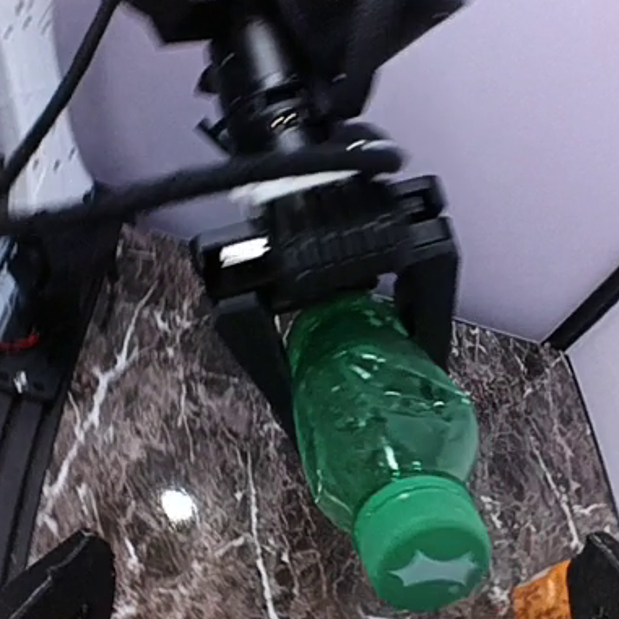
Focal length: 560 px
Moving the cap near x=419, y=532 which way, left or right, would make it less off-centre in the picture?
[a] right [b] left
Answer: [b]
Pushing the cap near x=419, y=532 from its left side in the image, would it travel toward the edge or the middle of the photo?
[a] the middle [b] the edge
Answer: [b]
Suppose the photo is turned upside down. Does the cap near x=419, y=532 end up nearer the top than the green bottle near x=384, y=424?
[a] yes [b] no
Answer: [a]
Does a band rising from the image's bottom edge touch the cap near x=419, y=532 before it touches the green bottle near x=384, y=424?
[a] yes [b] no
Answer: [a]
